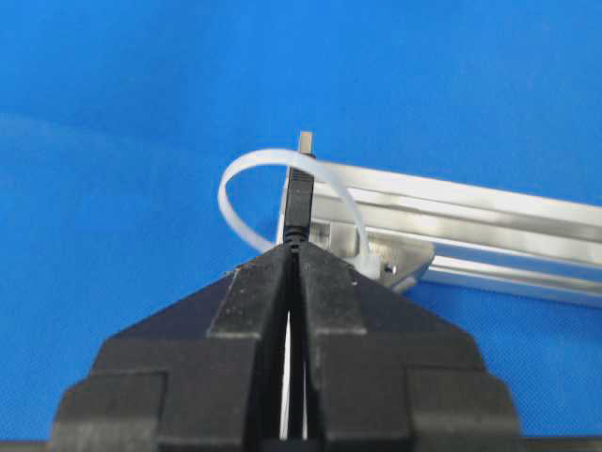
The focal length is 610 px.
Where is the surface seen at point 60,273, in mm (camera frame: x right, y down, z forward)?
(-86, 14, 222)

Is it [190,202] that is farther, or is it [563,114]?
[563,114]

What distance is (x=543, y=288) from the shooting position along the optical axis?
0.740ft

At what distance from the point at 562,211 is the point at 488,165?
5.1 centimetres

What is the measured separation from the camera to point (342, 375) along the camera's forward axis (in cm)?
8.2

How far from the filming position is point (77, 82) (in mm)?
275

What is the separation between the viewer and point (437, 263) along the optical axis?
0.222m

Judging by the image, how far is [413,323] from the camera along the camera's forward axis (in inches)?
3.75

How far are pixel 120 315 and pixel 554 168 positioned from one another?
0.631ft

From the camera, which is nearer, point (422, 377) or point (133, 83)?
point (422, 377)

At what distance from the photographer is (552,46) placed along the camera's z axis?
0.317 m

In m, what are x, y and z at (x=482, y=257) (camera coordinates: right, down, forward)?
(0.065, 0.008, 0.216)

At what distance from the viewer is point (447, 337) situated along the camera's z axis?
0.293 feet

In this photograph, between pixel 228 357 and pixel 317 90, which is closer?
pixel 228 357

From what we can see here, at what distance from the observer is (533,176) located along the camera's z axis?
265mm

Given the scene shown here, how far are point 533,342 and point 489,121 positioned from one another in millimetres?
108

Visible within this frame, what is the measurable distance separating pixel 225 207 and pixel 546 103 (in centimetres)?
18.9

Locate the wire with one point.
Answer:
[298,201]
